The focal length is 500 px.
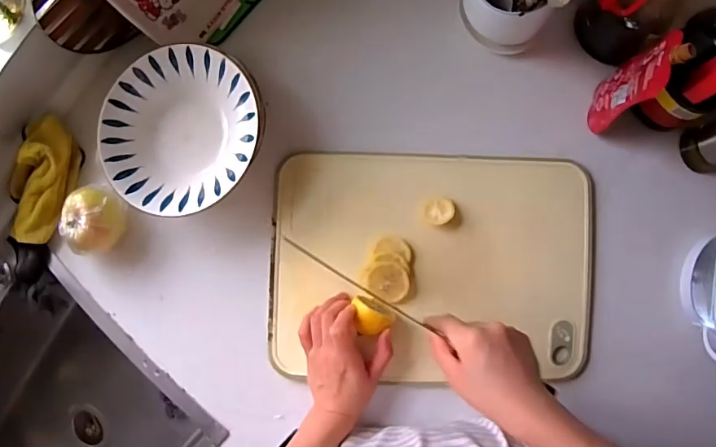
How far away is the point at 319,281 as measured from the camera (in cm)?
58.5

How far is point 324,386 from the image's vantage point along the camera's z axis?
54.2 cm

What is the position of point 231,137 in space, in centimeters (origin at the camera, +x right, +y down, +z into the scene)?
(-14.7, -9.9, 56.4)

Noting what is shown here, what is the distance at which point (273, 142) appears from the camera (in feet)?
1.976

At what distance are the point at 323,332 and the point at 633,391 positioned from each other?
0.422m

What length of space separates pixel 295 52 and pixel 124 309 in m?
0.411

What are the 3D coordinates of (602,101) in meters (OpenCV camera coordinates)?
(0.307, -0.148, 0.561)

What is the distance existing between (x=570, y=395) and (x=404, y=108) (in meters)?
0.434

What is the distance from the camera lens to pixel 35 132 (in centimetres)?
55.6

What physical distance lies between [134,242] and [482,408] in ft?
1.520

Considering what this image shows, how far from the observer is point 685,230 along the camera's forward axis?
1.859ft

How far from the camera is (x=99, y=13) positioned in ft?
1.759

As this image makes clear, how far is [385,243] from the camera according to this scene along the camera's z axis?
580 millimetres

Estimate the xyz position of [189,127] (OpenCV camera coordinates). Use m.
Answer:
(-0.203, -0.114, 0.574)

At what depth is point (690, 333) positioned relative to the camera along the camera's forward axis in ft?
1.794

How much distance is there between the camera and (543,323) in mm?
572
